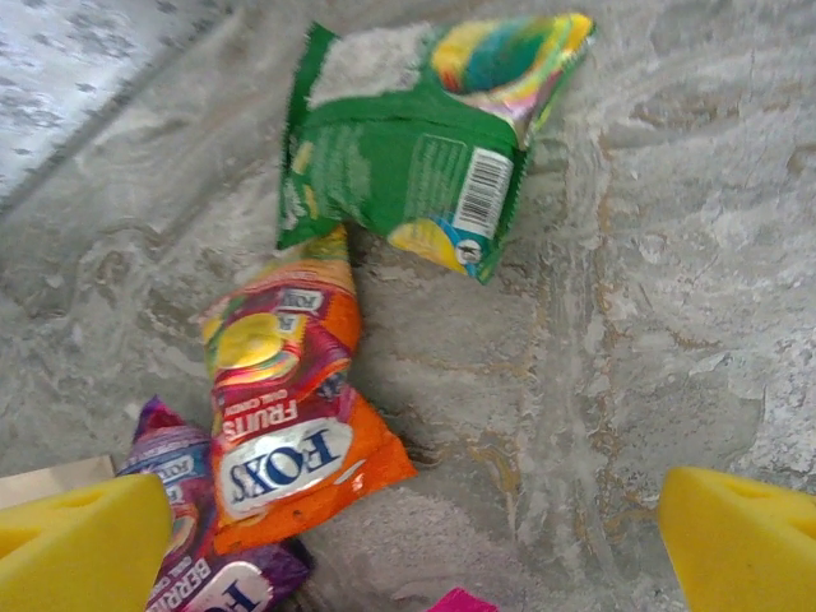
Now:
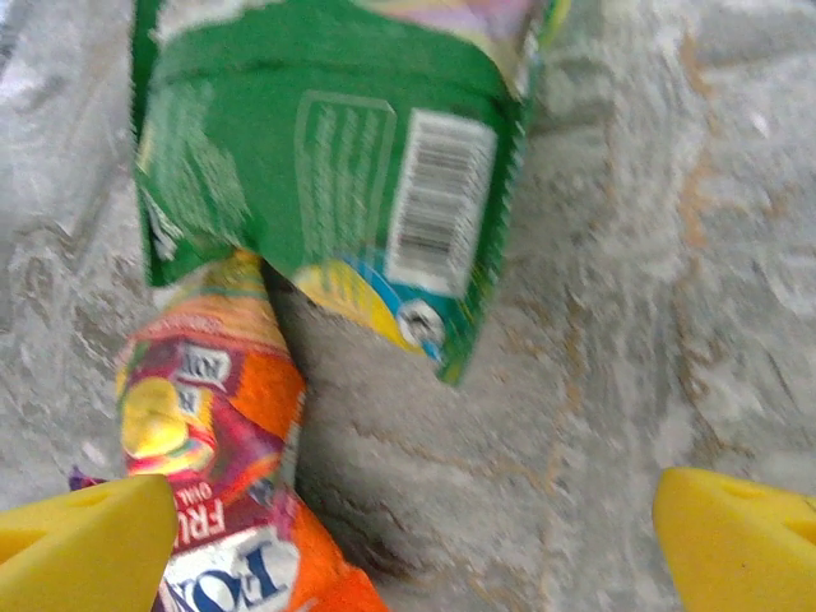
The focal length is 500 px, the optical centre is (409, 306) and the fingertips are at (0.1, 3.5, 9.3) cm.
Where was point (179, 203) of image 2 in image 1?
[328, 186]
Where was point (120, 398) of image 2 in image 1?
[213, 337]
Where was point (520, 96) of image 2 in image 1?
[526, 147]
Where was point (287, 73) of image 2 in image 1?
[410, 123]
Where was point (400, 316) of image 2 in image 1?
[458, 248]
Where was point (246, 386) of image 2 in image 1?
[331, 314]
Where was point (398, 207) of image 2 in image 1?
[464, 191]
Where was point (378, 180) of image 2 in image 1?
[455, 176]
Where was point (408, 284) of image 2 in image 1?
[465, 230]
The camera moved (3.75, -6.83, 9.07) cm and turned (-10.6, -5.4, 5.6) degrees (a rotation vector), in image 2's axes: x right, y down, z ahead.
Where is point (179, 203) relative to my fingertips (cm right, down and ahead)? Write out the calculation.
Same point in image 1: (328, 186)
Lens distortion: small
With the camera's turn undone = (328, 186) rotated by (10.6, 5.4, -5.6) degrees = (356, 92)
Parallax in x = 356 - 179 = 177 px
Pixels from centre = 356 - 409 = -53 px
Depth = (focal length * move right - pixels from centre * move ahead) / parallax = (500 * 3.75 - (-53) * 9.07) / 177 = (1875 - (-480.71)) / 177 = 2355.71 / 177 = 13.3 cm
Right of the camera = (x - centre x) * depth / focal length = (179 - 409) * 13.3 / 500 = -6.1 cm
Down from the camera = (y - centre y) * depth / focal length = (203 - 306) * 13.3 / 500 = -2.7 cm
From the fingertips = (right, down, depth) - fingertips = (-6.1, -2.7, 13.3) - (0.1, 3.5, 9.3) = (-6.2, -6.2, 4.0) cm
Between the fingers? no
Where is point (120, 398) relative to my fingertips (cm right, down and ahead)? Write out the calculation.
Same point in image 1: (213, 337)
Lens distortion: small
With the camera's turn undone = (213, 337) rotated by (10.6, 5.4, -5.6) degrees = (265, 261)
Parallax in x = 265 - 120 = 145 px
Pixels from centre = 265 - 409 = -144 px
Depth = (focal length * move right - pixels from centre * move ahead) / parallax = (500 * 3.75 - (-144) * 9.07) / 145 = (1875 - (-1306.08)) / 145 = 3181.08 / 145 = 21.9 cm
Right of the camera: about -12.8 cm
Down from the camera: about 4.1 cm
From the fingertips = (right, down, depth) - fingertips = (-12.8, 4.1, 21.9) - (0.1, 3.5, 9.3) = (-12.9, 0.6, 12.6) cm
Between the fingers? no
